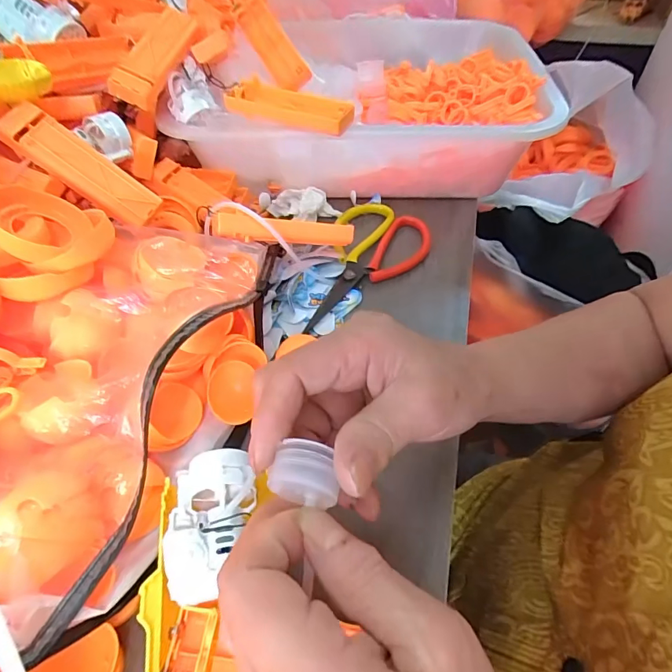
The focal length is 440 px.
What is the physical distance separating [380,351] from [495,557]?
19.9 centimetres

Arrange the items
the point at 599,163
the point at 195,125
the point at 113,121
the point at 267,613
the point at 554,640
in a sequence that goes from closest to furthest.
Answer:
the point at 267,613, the point at 554,640, the point at 113,121, the point at 195,125, the point at 599,163

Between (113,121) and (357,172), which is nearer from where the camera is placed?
(113,121)

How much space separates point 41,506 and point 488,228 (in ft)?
2.06

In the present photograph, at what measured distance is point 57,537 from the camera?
0.20 m

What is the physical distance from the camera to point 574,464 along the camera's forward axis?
0.31 m

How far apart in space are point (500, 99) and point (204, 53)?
278 mm

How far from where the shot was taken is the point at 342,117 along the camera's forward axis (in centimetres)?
35.0

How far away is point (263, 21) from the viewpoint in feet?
1.37

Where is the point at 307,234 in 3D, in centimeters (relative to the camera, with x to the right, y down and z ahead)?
(-2.2, -8.0, 34.8)

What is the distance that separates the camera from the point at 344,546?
0.14m

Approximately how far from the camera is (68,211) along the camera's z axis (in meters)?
0.30

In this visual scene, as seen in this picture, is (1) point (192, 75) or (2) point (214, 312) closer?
(2) point (214, 312)

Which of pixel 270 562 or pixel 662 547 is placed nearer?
pixel 270 562

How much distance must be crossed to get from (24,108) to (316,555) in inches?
13.58

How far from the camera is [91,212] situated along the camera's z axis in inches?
11.75

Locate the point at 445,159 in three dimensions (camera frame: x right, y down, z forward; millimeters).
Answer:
(99, -160, 399)

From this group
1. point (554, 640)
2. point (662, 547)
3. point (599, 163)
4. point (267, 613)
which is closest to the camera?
point (267, 613)

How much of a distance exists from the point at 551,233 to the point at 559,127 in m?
0.27

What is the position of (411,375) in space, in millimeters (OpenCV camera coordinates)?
(30, 16, 177)

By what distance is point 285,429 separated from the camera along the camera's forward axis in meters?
0.17

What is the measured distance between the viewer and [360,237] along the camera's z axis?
0.46 m

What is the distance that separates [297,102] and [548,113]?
8.56 inches
